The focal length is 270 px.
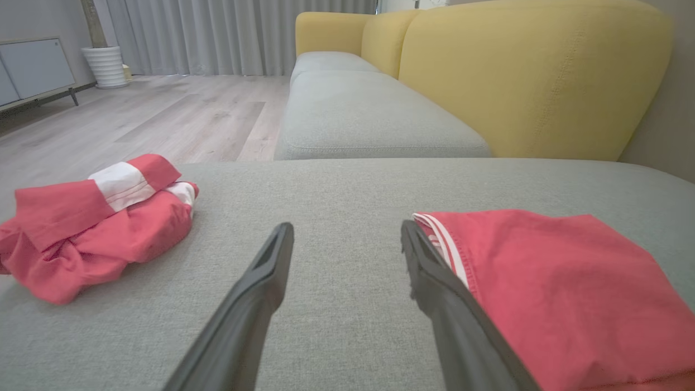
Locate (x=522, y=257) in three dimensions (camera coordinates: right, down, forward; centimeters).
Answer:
(15.2, 5.4, 23.3)

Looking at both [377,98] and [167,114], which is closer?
[377,98]

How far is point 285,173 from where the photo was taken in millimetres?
433

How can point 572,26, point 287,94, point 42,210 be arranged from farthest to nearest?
point 287,94
point 572,26
point 42,210

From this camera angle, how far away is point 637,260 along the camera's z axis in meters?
0.23

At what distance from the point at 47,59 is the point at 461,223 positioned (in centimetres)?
287.1

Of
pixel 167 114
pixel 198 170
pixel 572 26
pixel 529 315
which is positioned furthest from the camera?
pixel 167 114

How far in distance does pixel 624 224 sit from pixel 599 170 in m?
0.22

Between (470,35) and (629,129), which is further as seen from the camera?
(470,35)

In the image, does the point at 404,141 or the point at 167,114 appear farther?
the point at 167,114

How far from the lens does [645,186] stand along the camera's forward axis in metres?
0.44

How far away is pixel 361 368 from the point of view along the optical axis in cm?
18.9

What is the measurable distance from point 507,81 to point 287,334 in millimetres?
803

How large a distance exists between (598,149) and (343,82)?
2.858ft

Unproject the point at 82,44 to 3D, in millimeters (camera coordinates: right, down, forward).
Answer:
(-2535, -1446, 2494)

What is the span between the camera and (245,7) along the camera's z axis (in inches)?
123.81

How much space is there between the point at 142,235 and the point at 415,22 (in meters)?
1.52

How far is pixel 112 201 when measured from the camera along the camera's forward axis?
265 mm

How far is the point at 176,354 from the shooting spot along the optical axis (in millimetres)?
190

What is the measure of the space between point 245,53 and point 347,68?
91.63 inches

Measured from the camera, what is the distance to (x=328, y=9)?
3294 millimetres

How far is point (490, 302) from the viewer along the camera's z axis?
0.691 ft

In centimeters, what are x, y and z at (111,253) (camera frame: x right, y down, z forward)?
(-20.4, 5.0, 22.6)
